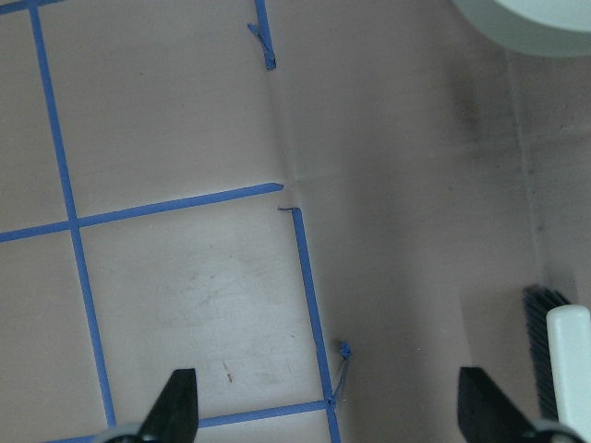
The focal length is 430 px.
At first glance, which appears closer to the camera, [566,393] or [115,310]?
[566,393]

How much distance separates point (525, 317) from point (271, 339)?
0.267 m

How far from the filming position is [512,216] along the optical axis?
0.441 metres

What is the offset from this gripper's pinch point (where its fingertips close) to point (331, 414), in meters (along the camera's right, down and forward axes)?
(0.024, 0.147, 0.296)

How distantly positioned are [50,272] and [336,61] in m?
0.381

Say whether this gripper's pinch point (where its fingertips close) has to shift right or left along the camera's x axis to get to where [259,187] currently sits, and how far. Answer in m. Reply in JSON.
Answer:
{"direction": "left", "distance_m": 0.053}

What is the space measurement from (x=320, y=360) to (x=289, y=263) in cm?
10.9

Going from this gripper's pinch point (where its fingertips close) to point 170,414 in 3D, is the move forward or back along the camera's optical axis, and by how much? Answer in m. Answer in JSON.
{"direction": "back", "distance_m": 0.045}

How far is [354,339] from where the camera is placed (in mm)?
453

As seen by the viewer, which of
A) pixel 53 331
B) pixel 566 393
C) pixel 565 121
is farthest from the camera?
pixel 53 331

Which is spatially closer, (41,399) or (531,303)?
(531,303)

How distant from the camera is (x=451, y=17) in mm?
436

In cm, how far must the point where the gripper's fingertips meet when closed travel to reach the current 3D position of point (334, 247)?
29.3

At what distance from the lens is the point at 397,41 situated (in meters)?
0.439

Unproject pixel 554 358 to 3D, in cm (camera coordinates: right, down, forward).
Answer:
(23.6, 12.5, 39.3)

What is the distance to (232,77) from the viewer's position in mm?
449

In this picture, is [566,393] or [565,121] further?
[565,121]

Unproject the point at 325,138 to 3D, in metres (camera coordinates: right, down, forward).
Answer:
(0.029, -0.088, 0.447)

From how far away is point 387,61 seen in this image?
0.441 meters

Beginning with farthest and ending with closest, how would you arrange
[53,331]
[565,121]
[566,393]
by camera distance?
[53,331] → [565,121] → [566,393]

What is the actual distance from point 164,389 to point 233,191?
336 mm

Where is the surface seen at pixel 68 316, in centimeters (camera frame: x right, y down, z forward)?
(-25.0, 10.1, 46.7)

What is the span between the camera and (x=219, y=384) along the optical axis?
46.2 cm

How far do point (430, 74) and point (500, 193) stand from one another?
142mm

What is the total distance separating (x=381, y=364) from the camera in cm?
45.3

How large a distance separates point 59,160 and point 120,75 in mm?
113

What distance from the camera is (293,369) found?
457 mm
